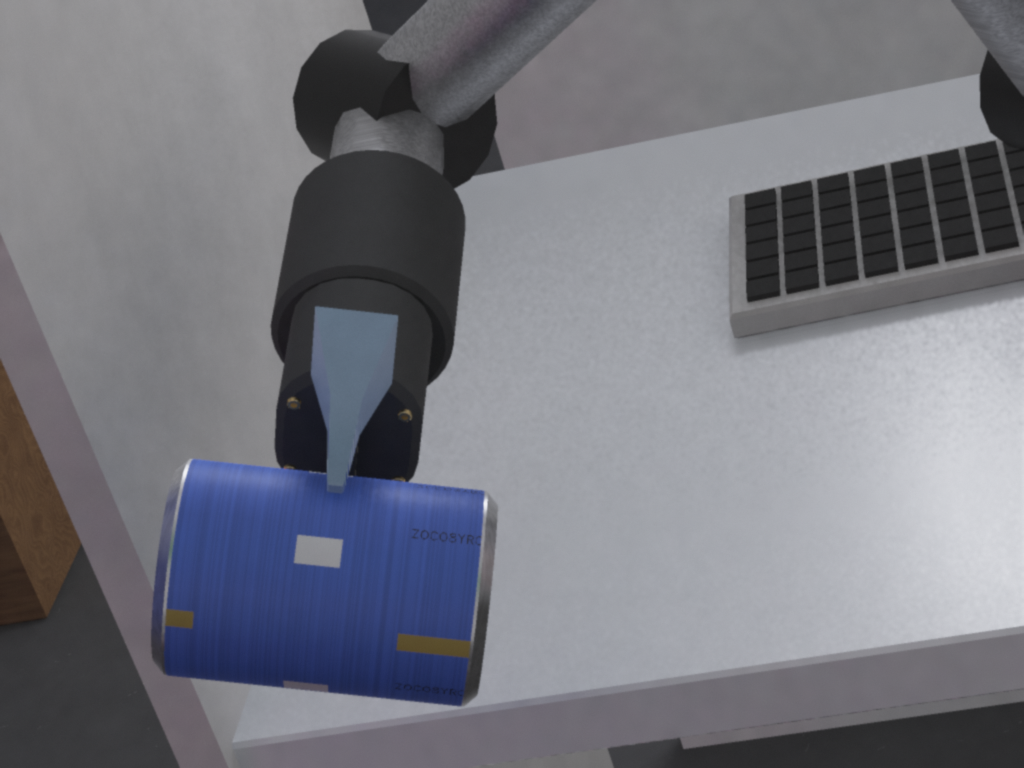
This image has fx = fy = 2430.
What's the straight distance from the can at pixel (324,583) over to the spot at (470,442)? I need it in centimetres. 36.2 cm
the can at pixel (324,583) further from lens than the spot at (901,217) No
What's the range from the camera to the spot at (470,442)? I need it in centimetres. 115.2 cm
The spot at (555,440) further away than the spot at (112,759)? No
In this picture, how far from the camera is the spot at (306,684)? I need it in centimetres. 81.5 cm
